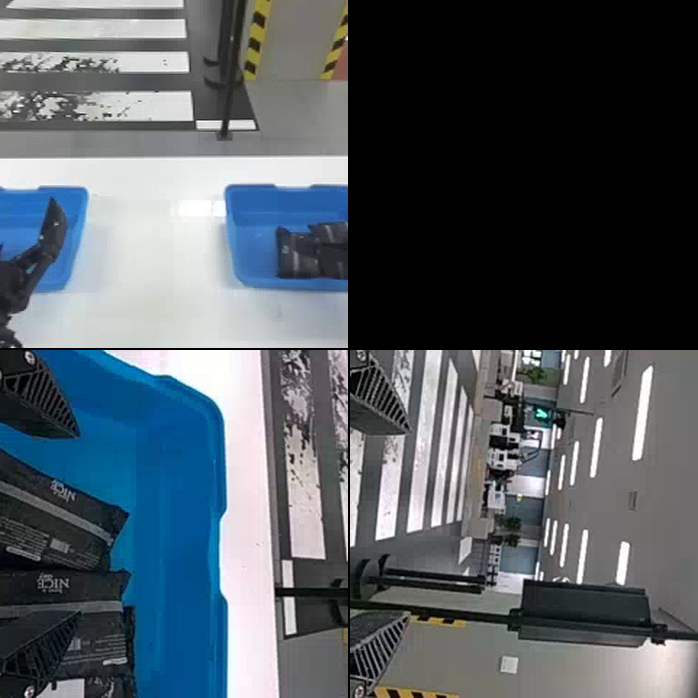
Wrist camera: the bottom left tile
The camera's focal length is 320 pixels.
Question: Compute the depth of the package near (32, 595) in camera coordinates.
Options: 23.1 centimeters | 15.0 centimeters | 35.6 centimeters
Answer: 23.1 centimeters

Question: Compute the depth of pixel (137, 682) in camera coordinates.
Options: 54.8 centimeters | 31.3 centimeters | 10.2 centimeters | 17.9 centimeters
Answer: 31.3 centimeters

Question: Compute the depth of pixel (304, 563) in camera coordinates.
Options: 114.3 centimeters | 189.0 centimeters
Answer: 189.0 centimeters

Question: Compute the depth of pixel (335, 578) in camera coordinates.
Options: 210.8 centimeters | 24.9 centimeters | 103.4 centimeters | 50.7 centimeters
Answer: 210.8 centimeters

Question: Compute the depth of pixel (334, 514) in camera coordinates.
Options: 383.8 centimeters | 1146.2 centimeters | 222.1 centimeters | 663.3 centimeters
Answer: 222.1 centimeters

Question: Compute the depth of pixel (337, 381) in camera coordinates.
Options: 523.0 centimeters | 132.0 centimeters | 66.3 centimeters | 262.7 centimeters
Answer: 262.7 centimeters

